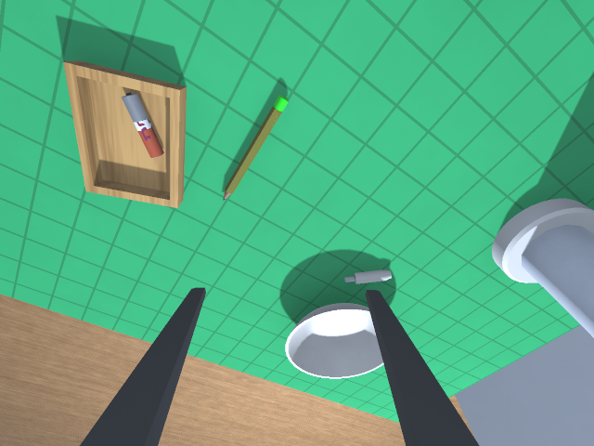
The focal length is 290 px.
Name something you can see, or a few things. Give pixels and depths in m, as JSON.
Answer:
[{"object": "bowl", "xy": [335, 342], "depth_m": 0.364}, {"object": "battery", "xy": [143, 124], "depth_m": 0.205}, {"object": "plug", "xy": [369, 277], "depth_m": 0.296}, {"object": "pencil", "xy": [256, 144], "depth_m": 0.220}, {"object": "tray", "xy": [120, 138], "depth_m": 0.219}]

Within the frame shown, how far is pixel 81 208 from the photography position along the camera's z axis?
10.01 inches

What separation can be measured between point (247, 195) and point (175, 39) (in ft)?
0.397

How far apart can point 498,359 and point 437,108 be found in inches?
14.89

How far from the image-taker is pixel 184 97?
202 mm

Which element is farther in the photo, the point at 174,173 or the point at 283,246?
the point at 283,246

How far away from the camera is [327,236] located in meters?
0.278

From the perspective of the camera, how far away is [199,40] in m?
0.189

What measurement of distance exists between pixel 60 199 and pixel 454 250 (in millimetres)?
371

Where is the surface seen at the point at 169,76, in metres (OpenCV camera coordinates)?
(-0.089, -0.102, 0.200)

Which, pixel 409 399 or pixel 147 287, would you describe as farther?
pixel 147 287

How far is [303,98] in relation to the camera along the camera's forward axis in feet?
0.689

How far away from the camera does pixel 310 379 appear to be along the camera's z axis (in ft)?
1.370

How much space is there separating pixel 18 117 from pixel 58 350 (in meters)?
1.988

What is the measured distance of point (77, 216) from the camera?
0.258m

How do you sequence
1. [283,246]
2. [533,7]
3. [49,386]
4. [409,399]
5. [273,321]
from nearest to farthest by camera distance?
[409,399]
[533,7]
[283,246]
[273,321]
[49,386]

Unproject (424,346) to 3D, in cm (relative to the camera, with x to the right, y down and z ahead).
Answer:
(16.9, 16.3, 38.1)

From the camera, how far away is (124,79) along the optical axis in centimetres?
18.6
